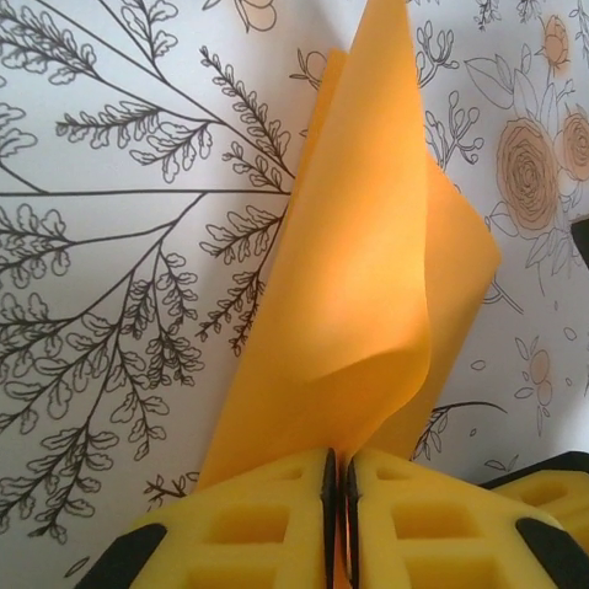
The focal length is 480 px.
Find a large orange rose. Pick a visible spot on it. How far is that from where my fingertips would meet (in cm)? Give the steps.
Where the fingertips would meet: at (340, 469), depth ≈ 9.4 cm
Large orange rose: at (525, 153), depth ≈ 16.2 cm
Forward = object depth - fingertip depth = 16.2 - 9.4 = 6.8 cm
Right of the fingertips ≈ 6.4 cm
Down from the fingertips ≈ -8.2 cm
Total distance = sqrt(forward^2 + right^2 + down^2) = sqrt(6.8^2 + 6.4^2 + (-8.2)^2) = 12.4 cm
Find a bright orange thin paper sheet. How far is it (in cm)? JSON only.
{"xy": [389, 257], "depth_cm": 10.4}
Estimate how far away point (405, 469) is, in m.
0.080
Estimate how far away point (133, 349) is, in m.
0.083
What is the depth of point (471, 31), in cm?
14.4
